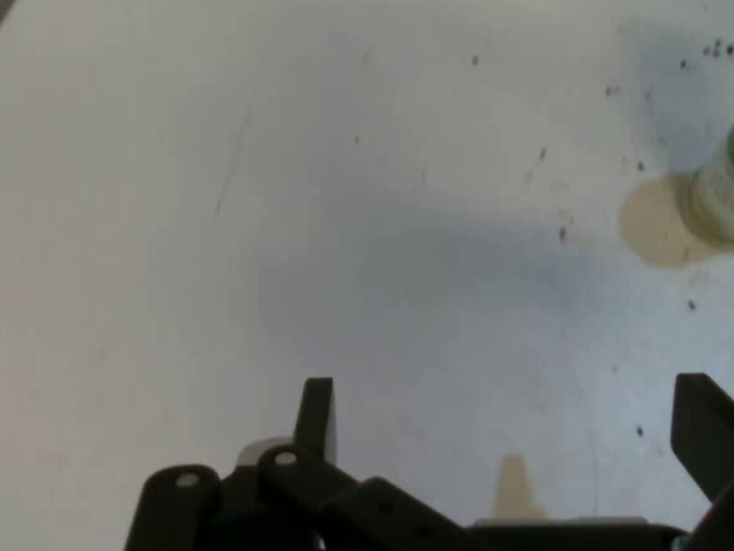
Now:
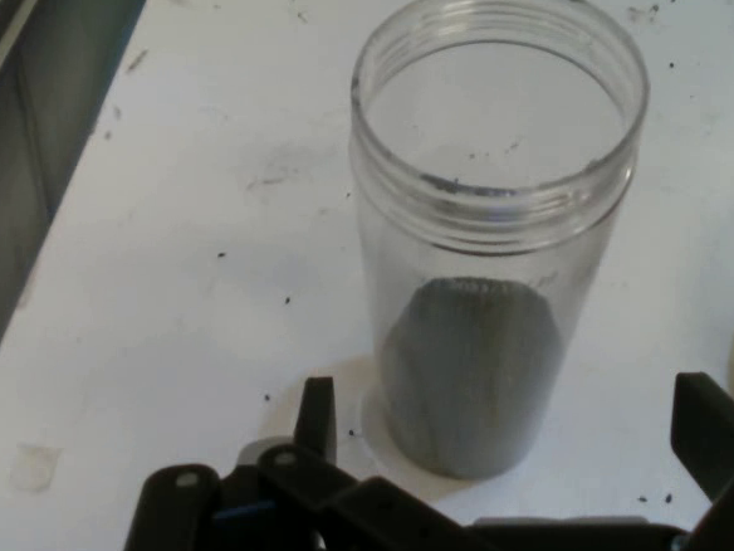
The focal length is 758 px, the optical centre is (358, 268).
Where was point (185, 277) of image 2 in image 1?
out of view
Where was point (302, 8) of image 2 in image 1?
out of view
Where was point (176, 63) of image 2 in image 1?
out of view
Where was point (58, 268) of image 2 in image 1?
out of view
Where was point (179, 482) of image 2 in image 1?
on the gripper
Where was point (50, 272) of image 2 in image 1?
out of view
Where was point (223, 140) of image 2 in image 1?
out of view
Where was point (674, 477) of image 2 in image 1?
out of view
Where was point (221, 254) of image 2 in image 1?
out of view
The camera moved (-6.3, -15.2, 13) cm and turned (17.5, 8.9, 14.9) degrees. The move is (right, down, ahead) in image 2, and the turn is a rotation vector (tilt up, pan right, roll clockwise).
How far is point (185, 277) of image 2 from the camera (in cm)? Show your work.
In image 1: out of view, so can't triangulate
Depth ~ 35.4 cm
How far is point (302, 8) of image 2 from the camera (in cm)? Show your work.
In image 1: out of view, so can't triangulate
Depth ~ 44.7 cm
